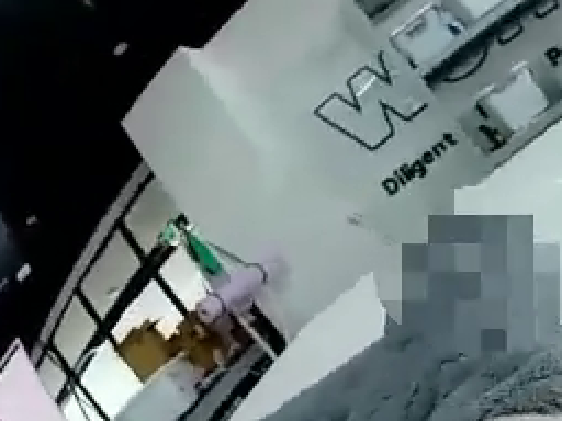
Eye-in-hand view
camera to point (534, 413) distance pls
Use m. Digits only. 0.101
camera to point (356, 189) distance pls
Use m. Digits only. 2.831
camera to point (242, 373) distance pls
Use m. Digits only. 2.557
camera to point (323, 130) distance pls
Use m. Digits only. 2.857
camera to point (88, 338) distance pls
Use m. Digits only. 4.680
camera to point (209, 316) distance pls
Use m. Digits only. 2.350
